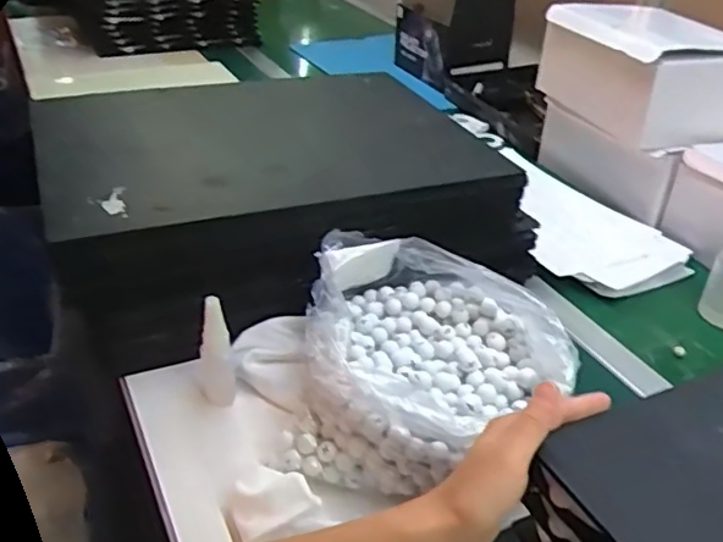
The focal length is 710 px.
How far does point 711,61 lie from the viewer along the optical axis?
2.803 feet

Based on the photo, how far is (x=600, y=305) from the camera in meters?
0.829

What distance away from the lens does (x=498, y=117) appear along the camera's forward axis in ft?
4.310

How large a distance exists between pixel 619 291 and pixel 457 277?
0.267 m

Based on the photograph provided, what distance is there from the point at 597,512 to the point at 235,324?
0.379 m

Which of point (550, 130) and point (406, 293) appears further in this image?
point (550, 130)

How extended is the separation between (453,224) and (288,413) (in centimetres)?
28.9

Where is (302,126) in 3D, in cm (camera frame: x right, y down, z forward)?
(-8.2, -20.2, 98.3)

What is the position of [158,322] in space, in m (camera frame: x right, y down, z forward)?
(-0.192, 0.049, 0.667)

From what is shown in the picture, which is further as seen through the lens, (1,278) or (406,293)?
(1,278)

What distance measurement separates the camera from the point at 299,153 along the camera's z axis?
1.017 metres

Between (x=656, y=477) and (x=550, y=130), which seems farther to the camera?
(x=550, y=130)

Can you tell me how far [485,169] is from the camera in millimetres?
784

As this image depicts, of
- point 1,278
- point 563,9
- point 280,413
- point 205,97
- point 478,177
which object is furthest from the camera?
point 1,278

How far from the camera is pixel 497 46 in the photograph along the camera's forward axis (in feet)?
4.678

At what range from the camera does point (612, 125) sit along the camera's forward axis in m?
1.032

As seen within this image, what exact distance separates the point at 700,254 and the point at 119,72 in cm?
103.4

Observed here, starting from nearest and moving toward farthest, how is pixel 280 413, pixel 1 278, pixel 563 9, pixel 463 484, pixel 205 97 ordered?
1. pixel 463 484
2. pixel 280 413
3. pixel 205 97
4. pixel 563 9
5. pixel 1 278

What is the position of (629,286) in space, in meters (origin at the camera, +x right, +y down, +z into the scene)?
(0.318, 0.018, 0.837)

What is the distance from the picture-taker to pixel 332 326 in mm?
573

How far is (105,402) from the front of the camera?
998mm

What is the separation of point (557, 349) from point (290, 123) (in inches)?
22.02

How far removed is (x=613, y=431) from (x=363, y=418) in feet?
0.586
